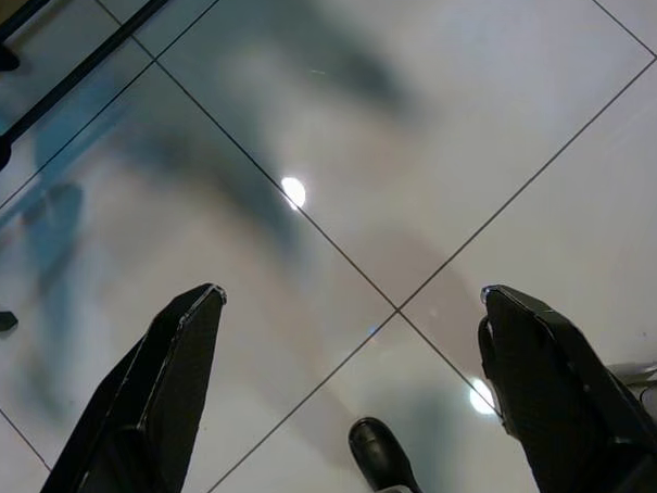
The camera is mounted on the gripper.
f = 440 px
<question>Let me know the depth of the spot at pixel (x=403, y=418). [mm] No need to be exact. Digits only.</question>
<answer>678</answer>
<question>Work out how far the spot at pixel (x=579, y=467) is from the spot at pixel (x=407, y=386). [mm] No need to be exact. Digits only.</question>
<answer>643</answer>
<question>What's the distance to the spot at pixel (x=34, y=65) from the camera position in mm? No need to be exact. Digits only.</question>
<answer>764</answer>
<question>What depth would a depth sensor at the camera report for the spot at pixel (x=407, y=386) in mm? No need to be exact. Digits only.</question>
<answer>685</answer>
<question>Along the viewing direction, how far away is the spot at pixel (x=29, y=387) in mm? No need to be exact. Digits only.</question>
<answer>715</answer>
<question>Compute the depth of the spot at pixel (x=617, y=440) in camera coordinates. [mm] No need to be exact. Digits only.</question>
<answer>65</answer>
